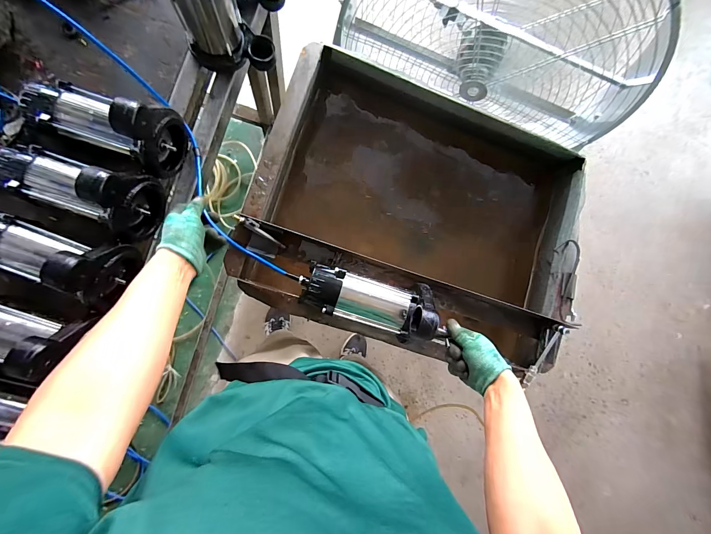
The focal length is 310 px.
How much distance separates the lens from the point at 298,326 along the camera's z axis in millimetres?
1371

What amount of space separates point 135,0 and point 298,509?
0.93 meters

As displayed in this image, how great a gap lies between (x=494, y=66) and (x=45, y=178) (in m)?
1.03

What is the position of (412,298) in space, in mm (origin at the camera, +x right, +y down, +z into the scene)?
(106, 58, 577)

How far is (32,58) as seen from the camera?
1.981 ft

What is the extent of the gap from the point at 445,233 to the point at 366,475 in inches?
27.26

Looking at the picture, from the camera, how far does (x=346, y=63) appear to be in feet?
2.37

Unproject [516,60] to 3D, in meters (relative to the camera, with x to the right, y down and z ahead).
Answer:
(0.459, -0.588, 0.890)

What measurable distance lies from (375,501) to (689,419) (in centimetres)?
235.5

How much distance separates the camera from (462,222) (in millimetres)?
854

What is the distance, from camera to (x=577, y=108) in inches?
33.03

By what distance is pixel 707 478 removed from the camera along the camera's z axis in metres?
1.66

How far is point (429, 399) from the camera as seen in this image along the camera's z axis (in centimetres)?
145.8

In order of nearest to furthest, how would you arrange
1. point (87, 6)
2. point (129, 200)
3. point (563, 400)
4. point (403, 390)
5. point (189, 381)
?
point (129, 200) < point (87, 6) < point (189, 381) < point (403, 390) < point (563, 400)

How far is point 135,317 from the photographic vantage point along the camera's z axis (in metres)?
0.40

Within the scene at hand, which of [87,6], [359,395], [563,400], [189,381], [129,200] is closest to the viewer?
[359,395]

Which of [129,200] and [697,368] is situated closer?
[129,200]

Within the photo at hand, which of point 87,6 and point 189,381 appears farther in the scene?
point 189,381

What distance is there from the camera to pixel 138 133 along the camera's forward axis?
19.34 inches

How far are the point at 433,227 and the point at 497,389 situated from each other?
18.58 inches

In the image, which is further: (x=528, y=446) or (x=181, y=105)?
(x=181, y=105)

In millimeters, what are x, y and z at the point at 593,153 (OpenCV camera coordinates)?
(1252, -594, 1642)

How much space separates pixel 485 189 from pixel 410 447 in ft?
2.60
